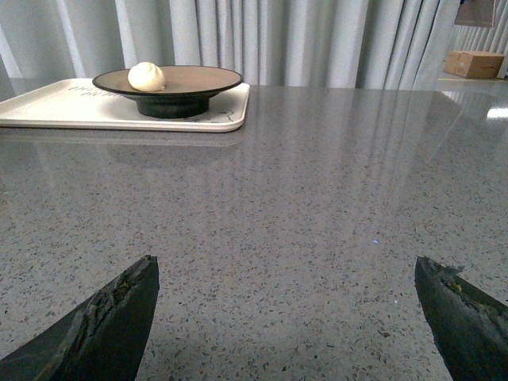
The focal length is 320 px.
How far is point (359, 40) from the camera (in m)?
0.648
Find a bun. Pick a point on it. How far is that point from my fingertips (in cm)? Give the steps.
Where the fingertips would meet: at (279, 265), depth ≈ 10.0 cm
Bun: at (147, 77), depth ≈ 48.6 cm
Forward = object depth - fingertip depth = 48.6 - 10.0 = 38.6 cm
Right of the fingertips ≈ -17.3 cm
Down from the fingertips ≈ -20.4 cm
Straight-line distance = √(forward² + right² + down²) = √(38.6² + (-17.3)² + (-20.4)²) = 47.0 cm
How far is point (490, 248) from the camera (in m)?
0.229
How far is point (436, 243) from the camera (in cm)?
23.3
